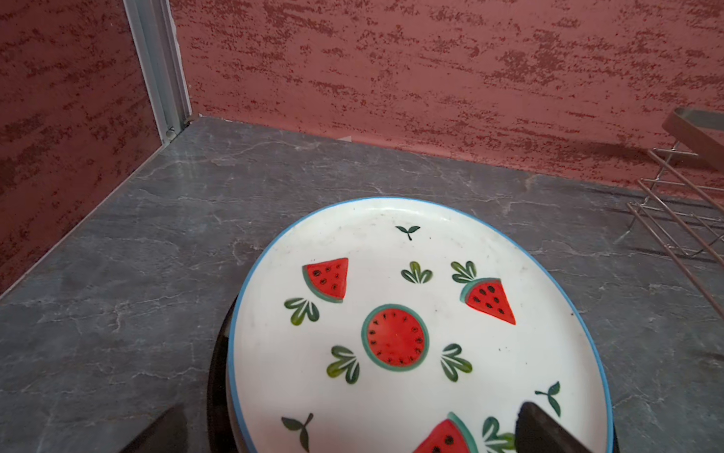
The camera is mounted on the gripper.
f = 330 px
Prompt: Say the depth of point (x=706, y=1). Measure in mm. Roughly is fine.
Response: Depth: 332 millimeters.

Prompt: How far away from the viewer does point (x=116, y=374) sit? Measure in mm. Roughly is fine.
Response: Depth: 187 millimeters.

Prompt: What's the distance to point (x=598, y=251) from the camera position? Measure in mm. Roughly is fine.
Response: 331 millimeters or so.

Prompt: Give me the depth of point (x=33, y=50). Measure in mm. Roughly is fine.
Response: It's 263 millimeters away.

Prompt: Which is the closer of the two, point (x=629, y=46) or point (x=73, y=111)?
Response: It looks like point (x=73, y=111) is nearer.

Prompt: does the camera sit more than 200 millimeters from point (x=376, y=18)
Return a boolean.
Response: True

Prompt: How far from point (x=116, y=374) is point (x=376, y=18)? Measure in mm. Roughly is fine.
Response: roughly 381 millimeters

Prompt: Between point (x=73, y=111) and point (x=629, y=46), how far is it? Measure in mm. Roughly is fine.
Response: It's about 564 millimeters.

